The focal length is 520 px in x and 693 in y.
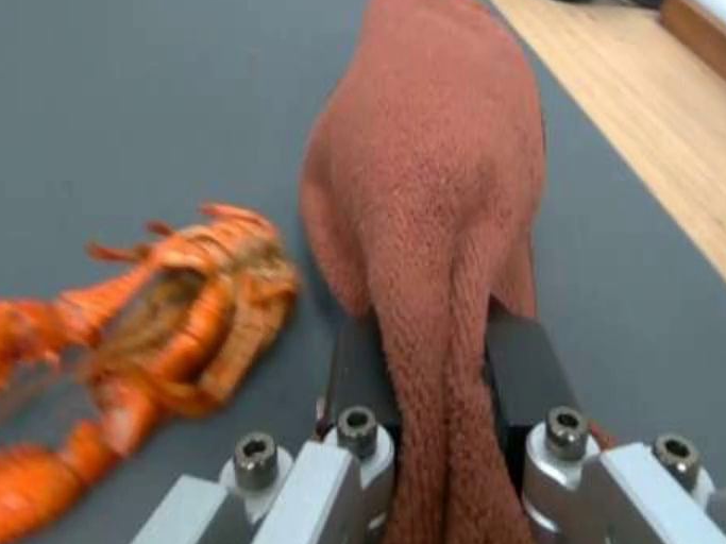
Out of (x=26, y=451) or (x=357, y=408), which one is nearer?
(x=357, y=408)

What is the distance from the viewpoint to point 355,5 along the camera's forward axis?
350 mm

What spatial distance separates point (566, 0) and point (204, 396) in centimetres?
41.8

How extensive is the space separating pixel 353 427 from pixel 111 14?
262 mm

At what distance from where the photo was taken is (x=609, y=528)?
0.242 ft

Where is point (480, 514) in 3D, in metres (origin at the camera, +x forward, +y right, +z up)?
(0.089, 0.021, -0.032)

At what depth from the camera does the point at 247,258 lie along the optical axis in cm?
16.8

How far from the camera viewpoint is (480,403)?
100mm

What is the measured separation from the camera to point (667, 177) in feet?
1.004

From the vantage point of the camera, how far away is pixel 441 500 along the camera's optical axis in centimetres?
9.4

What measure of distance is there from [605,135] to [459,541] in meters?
0.284

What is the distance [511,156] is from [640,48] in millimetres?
368

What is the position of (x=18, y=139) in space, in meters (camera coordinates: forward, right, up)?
(0.216, -0.138, 0.040)

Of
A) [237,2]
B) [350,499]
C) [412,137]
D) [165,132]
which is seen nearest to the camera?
[350,499]

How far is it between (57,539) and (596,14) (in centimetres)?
47.1

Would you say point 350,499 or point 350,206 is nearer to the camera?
point 350,499

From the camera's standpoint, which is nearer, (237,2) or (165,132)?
(165,132)

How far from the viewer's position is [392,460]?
0.301 feet

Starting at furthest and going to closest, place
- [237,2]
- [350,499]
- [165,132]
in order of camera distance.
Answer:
[237,2] > [165,132] > [350,499]

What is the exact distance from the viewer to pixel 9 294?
0.173 m

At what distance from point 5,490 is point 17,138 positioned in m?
0.127

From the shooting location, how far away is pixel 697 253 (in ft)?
0.874

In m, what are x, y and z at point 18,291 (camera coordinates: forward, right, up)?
(0.174, -0.112, -0.005)
